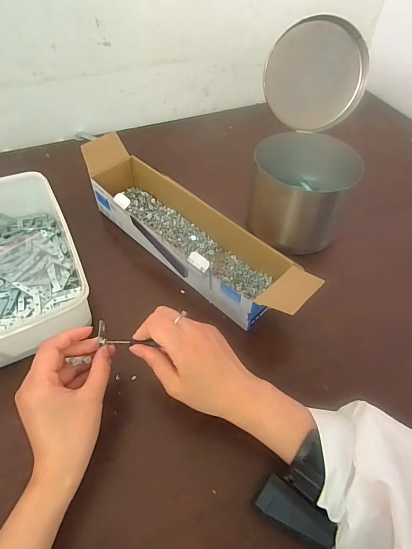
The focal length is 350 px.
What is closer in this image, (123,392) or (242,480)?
(242,480)

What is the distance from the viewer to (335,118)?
539 mm

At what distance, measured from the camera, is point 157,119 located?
2.601 feet

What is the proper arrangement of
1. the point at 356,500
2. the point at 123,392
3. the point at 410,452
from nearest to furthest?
the point at 356,500, the point at 410,452, the point at 123,392

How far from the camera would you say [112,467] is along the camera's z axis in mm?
355

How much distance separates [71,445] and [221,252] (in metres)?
0.321

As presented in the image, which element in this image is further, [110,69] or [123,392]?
[110,69]

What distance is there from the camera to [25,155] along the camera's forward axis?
2.316ft

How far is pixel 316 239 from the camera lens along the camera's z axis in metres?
0.547

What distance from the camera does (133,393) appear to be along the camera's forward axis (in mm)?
402

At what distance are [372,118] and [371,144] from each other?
3.96 inches

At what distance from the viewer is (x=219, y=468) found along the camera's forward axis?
0.354 m

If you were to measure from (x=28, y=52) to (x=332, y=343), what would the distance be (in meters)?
0.708

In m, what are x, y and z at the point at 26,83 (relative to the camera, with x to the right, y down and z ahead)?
(-0.344, -0.366, 0.660)

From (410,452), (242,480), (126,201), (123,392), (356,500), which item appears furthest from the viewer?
(126,201)

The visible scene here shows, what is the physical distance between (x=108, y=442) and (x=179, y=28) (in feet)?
2.413

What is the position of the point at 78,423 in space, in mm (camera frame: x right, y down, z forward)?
(-113, 132, 316)

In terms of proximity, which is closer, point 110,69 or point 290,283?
point 290,283

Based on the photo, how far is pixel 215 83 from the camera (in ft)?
2.600

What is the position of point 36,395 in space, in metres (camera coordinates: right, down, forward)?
(-0.147, 0.104, 0.307)

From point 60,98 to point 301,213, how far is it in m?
0.541

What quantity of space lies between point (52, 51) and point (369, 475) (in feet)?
2.565

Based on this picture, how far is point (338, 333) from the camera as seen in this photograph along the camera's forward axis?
0.444 meters
